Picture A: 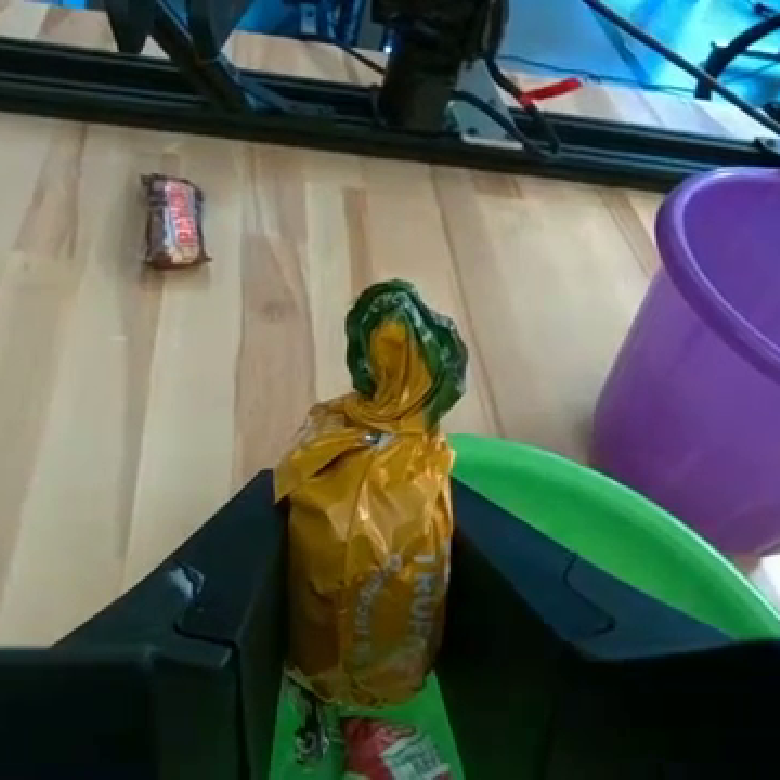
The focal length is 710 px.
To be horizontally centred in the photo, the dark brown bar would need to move right.
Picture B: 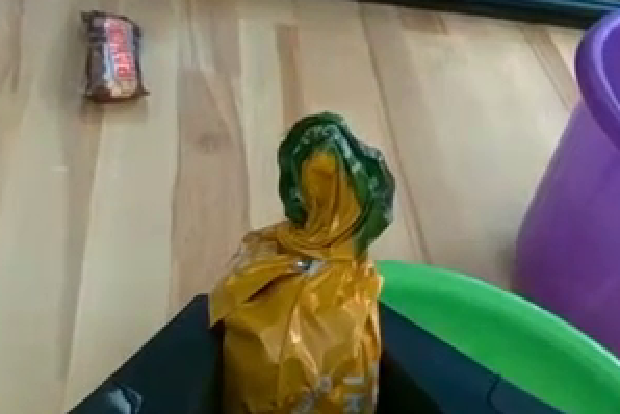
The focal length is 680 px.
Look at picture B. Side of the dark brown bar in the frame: left.
